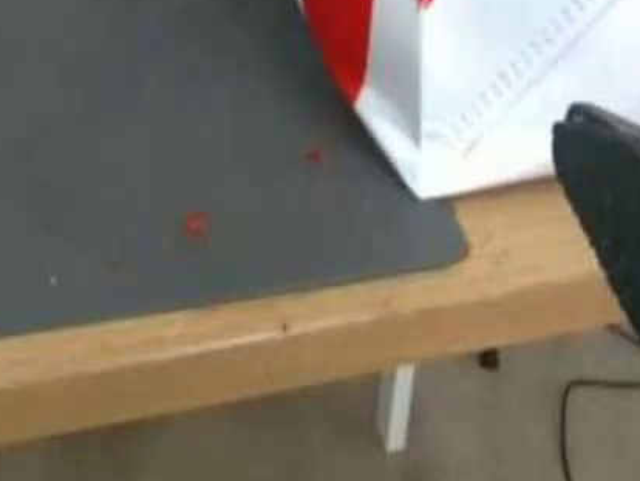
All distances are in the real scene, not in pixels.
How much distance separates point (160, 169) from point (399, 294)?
0.121m

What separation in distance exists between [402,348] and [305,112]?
12.2cm

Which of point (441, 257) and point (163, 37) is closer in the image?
point (441, 257)

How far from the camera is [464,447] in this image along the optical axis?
139.1 cm

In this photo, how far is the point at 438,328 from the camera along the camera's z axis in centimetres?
30.4

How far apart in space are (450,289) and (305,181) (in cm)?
7.8

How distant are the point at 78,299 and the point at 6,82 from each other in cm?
15.6

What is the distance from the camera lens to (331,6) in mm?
342

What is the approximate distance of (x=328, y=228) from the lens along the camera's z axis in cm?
32.6

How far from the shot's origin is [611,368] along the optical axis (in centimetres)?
156.7

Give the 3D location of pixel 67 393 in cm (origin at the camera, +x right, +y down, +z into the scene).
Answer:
(-9.3, 4.3, 27.0)

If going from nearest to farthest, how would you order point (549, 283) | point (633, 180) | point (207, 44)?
point (633, 180)
point (549, 283)
point (207, 44)

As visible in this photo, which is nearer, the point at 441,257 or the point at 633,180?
the point at 633,180

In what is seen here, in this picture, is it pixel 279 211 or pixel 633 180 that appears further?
pixel 279 211

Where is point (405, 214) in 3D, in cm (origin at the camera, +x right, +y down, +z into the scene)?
(3.5, -0.9, 33.3)

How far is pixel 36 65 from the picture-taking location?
0.410m

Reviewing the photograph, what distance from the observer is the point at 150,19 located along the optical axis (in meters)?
0.457

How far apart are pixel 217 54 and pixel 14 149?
0.127m

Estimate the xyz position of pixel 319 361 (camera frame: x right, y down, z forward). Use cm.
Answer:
(-0.2, 3.4, 29.5)

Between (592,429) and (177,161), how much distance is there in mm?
1257

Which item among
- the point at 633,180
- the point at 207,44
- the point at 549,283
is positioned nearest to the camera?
the point at 633,180

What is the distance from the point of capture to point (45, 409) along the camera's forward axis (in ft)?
0.885

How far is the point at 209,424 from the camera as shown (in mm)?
1331
